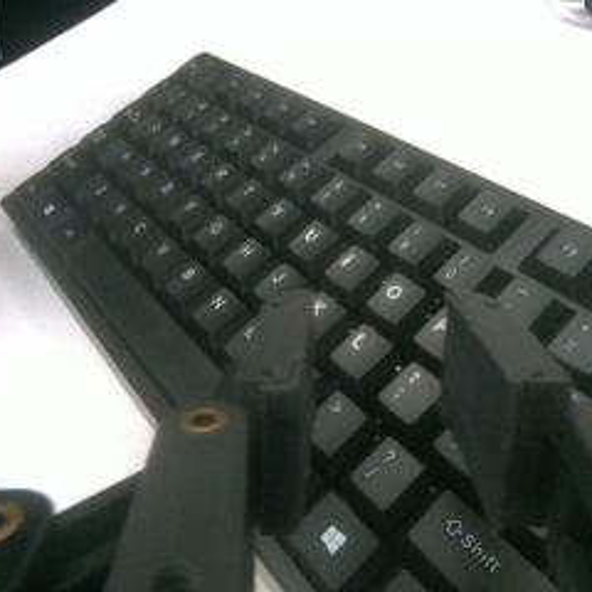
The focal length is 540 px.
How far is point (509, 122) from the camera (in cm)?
22.1
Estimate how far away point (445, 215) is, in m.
0.171
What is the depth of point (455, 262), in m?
0.156
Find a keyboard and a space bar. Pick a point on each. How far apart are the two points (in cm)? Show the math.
Keyboard: pixel (233, 198), depth: about 19.9 cm
Space bar: pixel (181, 371), depth: about 16.3 cm
Gap in the image plane: about 6.0 cm
Depth gap = 19.9 - 16.3 = 3.6 cm
Total distance = sqrt(gap in the image plane^2 + depth gap^2) = sqrt(6.0^2 + 3.6^2) = 7.0 cm
